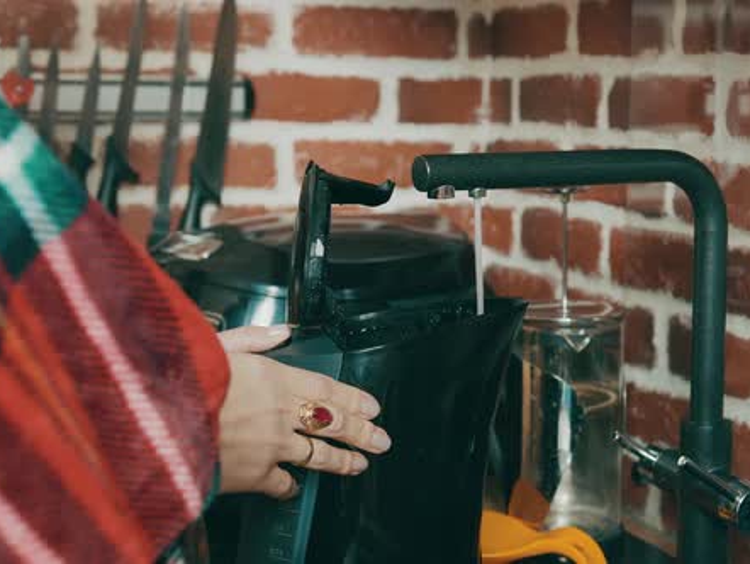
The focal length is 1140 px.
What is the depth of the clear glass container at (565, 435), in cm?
95.8
